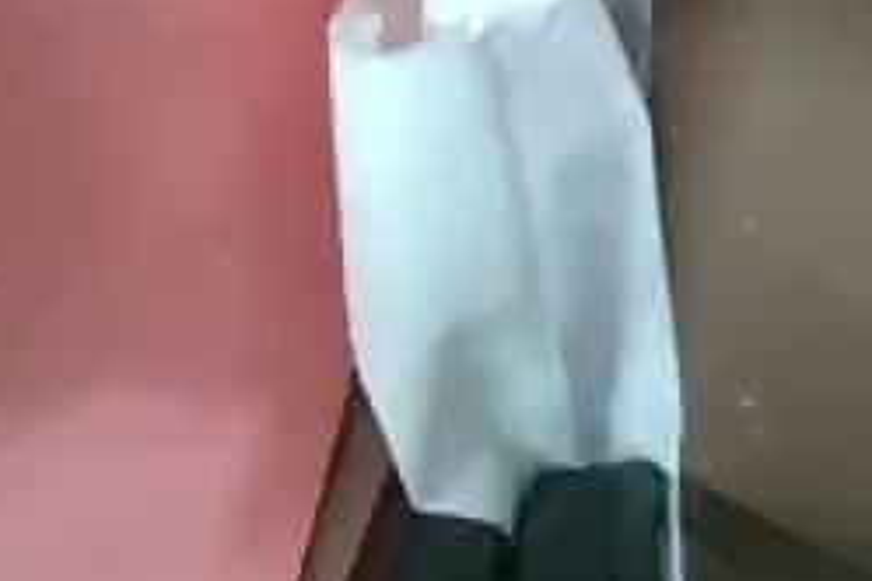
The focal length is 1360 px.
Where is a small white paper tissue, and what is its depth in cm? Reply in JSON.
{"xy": [492, 61], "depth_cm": 14.8}
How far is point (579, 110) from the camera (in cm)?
15.2
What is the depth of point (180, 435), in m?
0.18
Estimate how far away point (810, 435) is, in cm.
15.4
